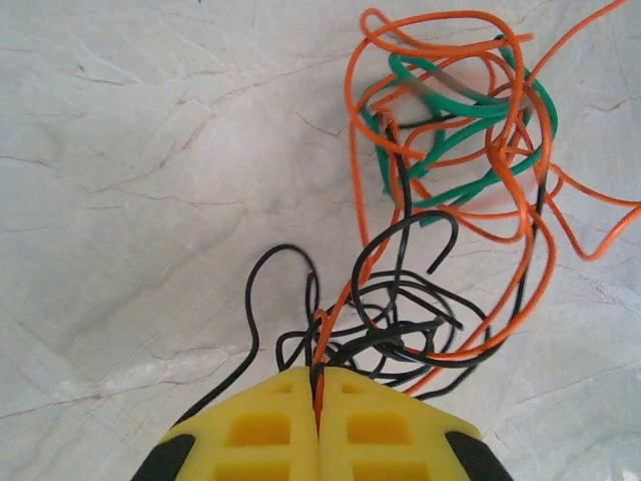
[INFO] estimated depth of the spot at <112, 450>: 0.119 m
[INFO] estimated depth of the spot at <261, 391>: 0.078 m
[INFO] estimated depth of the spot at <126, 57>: 0.103 m
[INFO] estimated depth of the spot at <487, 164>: 0.159 m
